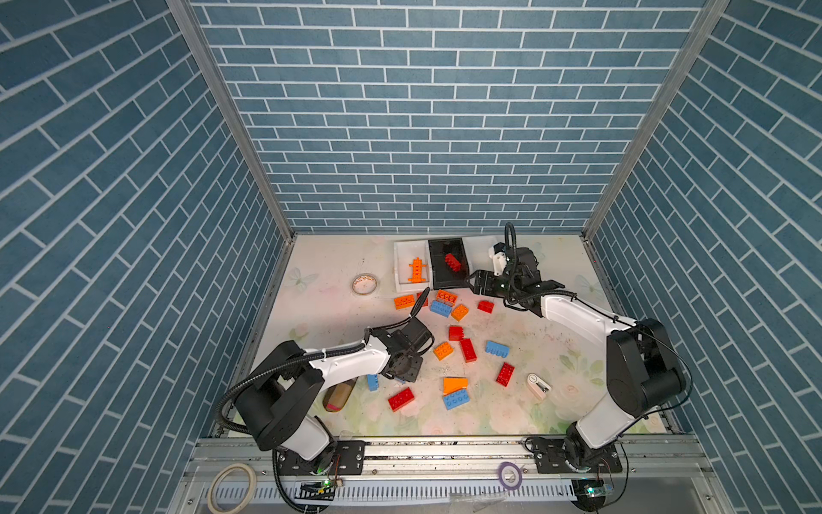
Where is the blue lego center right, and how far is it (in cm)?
(495, 348), 91.0 cm
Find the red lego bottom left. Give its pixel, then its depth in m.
(398, 400), 0.834 m
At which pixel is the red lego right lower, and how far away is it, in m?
(504, 377), 0.866 m
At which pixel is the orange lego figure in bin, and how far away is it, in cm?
(417, 265), 111.7 cm
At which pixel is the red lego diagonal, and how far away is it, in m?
(451, 262), 1.117 m
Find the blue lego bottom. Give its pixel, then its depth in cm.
(454, 399), 82.8 cm
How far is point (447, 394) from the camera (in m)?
0.842
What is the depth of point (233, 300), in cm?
92.0
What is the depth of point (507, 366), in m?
0.895
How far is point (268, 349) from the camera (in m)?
0.939
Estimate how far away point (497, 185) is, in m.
1.098
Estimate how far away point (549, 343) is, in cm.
95.5
